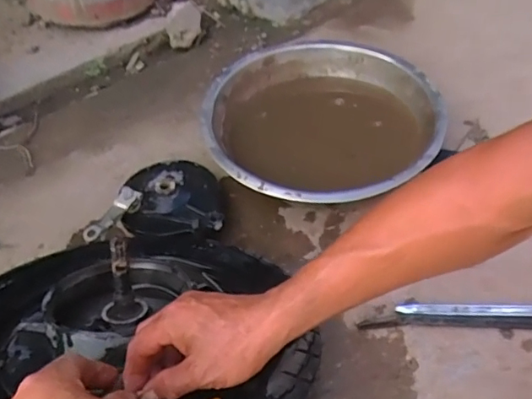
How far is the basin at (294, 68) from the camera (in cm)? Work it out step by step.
Edge pixels: (202, 122), (447, 122)
Actual size: about 40.9 cm
Apparent size = 447 - 202 = 245 px
Focal length: about 510 px
Depth = focal length * actual size / apparent size = 510 * 40.9 / 245 = 85.1 cm
